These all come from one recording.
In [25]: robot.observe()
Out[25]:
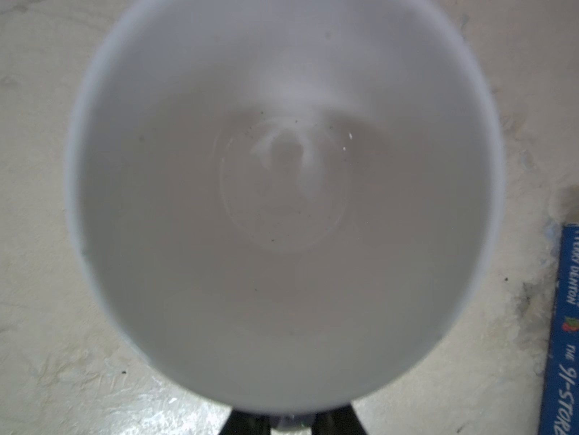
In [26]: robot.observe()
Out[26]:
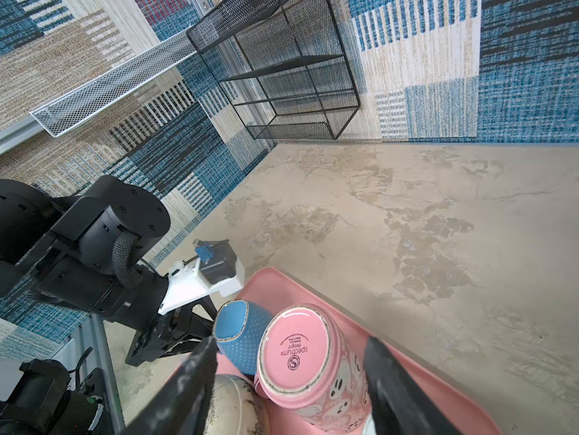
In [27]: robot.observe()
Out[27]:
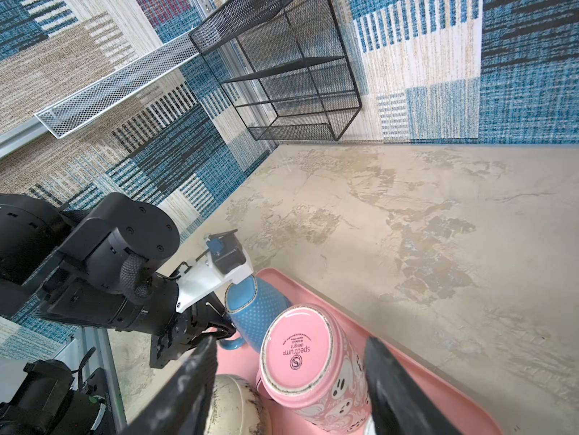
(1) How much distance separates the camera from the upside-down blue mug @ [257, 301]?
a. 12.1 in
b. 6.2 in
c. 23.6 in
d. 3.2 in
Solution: a. 12.1 in
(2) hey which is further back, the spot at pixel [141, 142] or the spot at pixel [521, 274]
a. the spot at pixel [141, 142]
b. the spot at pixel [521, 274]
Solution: a. the spot at pixel [141, 142]
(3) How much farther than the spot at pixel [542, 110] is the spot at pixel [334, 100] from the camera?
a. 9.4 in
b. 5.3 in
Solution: a. 9.4 in
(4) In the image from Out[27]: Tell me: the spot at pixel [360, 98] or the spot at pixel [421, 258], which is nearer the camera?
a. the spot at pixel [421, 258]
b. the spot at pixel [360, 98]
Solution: a. the spot at pixel [421, 258]
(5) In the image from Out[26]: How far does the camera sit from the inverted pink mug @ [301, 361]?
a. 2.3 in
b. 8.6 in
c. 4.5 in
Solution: b. 8.6 in
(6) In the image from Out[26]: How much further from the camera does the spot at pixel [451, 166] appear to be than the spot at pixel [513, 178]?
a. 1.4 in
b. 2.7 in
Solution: b. 2.7 in
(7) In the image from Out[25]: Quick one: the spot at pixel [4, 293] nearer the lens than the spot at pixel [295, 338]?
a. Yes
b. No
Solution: b. No
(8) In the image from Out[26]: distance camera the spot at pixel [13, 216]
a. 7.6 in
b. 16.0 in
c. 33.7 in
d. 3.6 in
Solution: a. 7.6 in
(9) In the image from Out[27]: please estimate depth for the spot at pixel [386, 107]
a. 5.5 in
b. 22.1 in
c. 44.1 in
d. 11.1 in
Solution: b. 22.1 in
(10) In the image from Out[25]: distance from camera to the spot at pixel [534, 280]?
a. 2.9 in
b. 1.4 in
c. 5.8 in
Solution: c. 5.8 in
